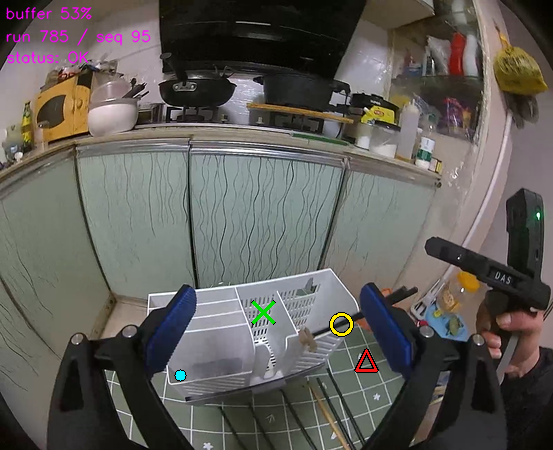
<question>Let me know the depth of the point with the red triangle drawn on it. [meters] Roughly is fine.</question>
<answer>0.34 m</answer>
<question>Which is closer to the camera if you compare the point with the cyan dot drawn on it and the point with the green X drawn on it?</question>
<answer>The point with the cyan dot drawn on it</answer>
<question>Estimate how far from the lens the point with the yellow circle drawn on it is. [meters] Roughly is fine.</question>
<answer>0.23 m</answer>
